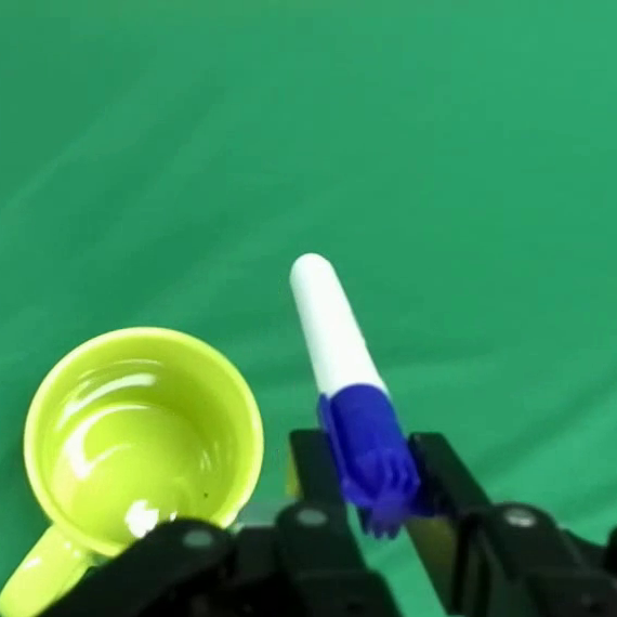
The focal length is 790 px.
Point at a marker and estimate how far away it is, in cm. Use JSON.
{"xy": [358, 420], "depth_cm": 17.1}
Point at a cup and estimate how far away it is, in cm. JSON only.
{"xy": [142, 423], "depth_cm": 36.4}
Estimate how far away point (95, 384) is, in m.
0.319
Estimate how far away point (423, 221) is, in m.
0.443
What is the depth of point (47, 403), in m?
0.290
